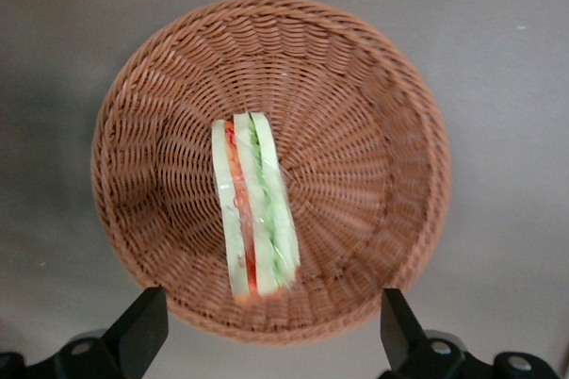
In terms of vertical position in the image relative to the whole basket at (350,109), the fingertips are further down.
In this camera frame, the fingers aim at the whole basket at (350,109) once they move up.
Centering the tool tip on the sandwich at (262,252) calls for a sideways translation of 0.016 meters to the left.
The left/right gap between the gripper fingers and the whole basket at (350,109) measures 0.054 meters to the right.
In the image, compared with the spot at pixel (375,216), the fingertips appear lower.
